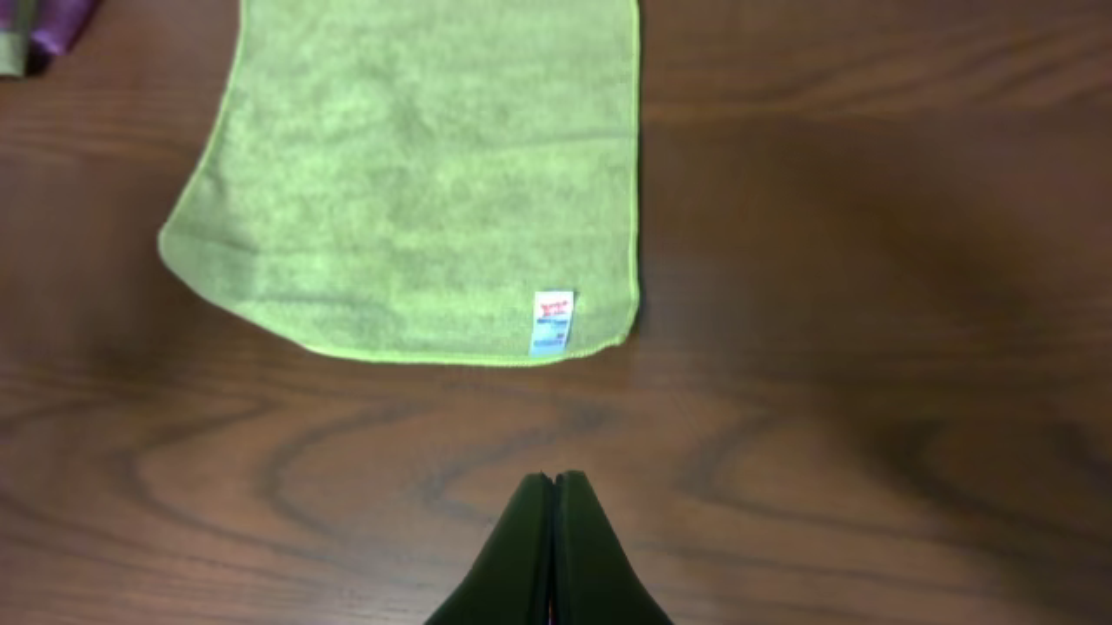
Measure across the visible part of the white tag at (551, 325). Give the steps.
Real span ~ 3.6 cm
Edges: (549, 354), (555, 292)
Apparent span = sqrt((555 - 549)**2 + (354 - 292)**2) = 62 px
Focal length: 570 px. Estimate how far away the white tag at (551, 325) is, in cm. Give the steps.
Distance = focal length * real span / apparent span = 570 * 3.6 / 62 = 33.1 cm
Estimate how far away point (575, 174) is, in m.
0.338
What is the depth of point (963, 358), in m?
0.274
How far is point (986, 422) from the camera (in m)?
0.263
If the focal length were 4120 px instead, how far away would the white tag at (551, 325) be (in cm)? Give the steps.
Distance = focal length * real span / apparent span = 4120 * 3.6 / 62 = 239.2 cm
